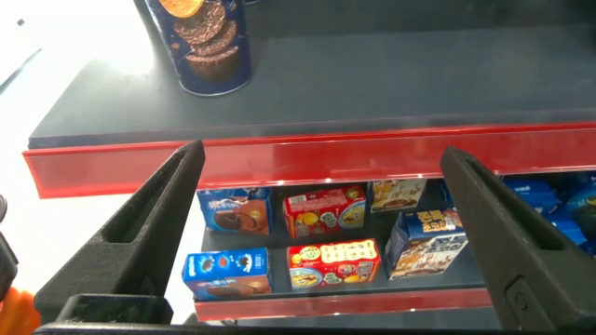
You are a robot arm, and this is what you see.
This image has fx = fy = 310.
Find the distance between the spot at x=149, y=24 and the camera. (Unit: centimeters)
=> 34.6
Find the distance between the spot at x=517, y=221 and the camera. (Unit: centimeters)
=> 8.9
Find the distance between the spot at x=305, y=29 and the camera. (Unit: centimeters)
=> 32.4
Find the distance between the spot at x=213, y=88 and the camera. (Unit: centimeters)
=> 24.7
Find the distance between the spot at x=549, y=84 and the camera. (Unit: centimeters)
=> 25.7
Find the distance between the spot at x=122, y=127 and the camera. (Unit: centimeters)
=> 22.6
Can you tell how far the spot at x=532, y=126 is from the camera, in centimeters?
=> 22.7
